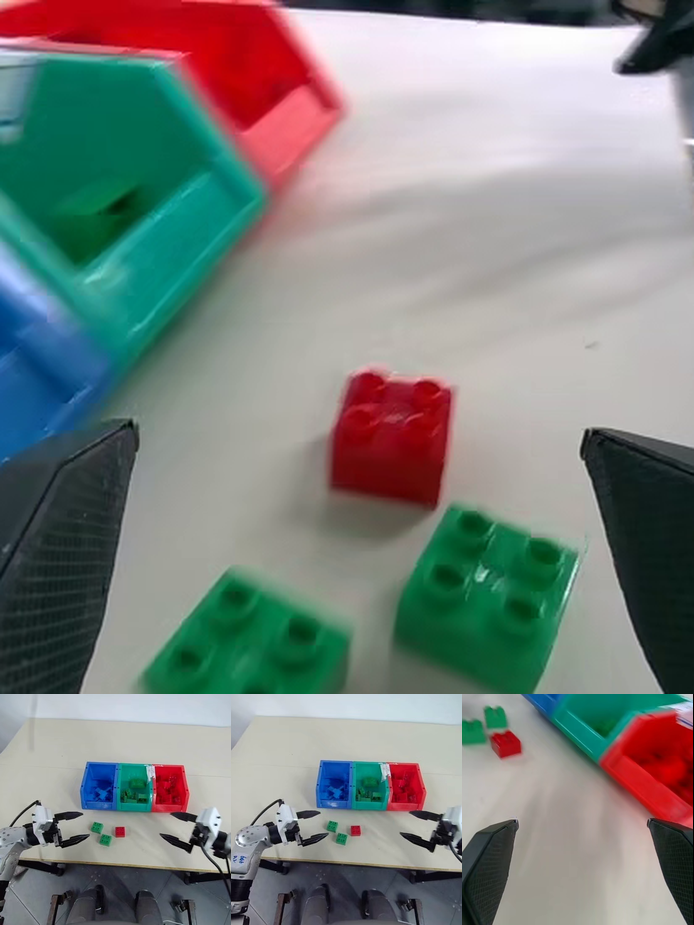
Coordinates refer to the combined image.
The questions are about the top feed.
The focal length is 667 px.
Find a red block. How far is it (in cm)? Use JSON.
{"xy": [392, 434], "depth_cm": 18.7}
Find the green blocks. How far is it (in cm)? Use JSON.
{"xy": [246, 674], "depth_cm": 13.2}
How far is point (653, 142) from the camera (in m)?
0.393
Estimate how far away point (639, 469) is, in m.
0.088
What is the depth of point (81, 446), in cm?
8.5
